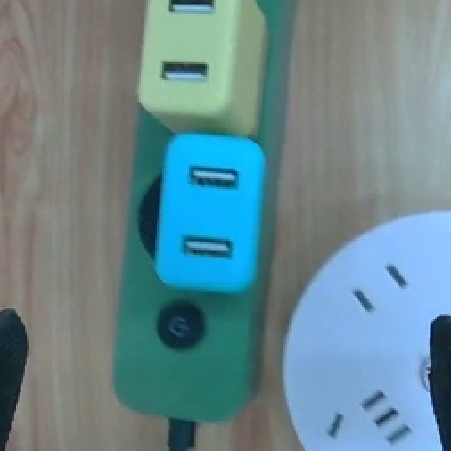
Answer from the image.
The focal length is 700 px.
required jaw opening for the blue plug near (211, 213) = 2.6 cm.
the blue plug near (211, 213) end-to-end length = 3.9 cm.
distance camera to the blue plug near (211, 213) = 17.7 cm.
